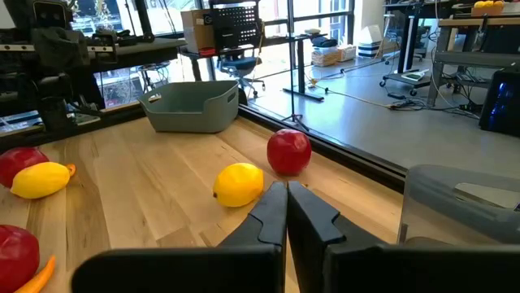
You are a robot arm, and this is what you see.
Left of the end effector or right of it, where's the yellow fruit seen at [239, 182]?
left
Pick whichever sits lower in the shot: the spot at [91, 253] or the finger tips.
The spot at [91, 253]
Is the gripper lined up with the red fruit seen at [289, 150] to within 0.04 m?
No
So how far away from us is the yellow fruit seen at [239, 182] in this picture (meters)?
0.318
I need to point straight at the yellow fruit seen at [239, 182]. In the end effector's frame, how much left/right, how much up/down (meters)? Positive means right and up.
(-0.042, -0.097)
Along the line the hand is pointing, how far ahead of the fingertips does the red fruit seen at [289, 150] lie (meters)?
0.246
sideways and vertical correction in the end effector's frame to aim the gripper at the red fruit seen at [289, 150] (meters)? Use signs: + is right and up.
(0.023, -0.079)
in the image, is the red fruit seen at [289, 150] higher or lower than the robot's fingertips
Higher
